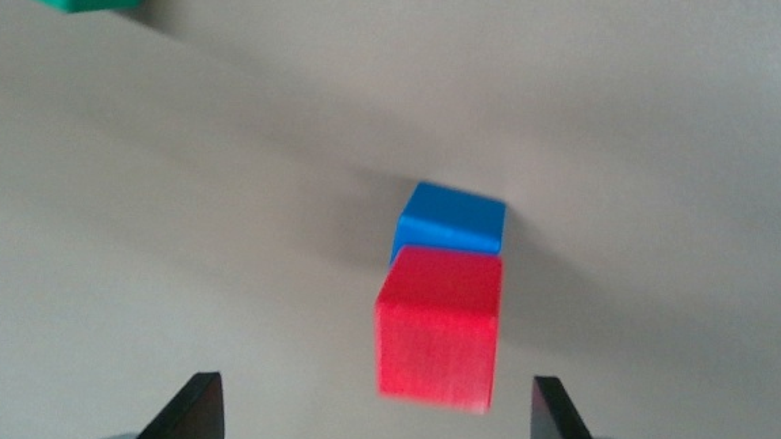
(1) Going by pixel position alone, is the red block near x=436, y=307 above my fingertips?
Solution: Yes.
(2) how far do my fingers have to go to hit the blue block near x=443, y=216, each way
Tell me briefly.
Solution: It's 24 millimetres to the right, 40 millimetres up and 96 millimetres forward.
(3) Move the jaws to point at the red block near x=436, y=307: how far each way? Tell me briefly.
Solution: The move is 18 millimetres to the right and 14 millimetres up.
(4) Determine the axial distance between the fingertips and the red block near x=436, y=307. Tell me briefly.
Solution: That'd be 38 millimetres.
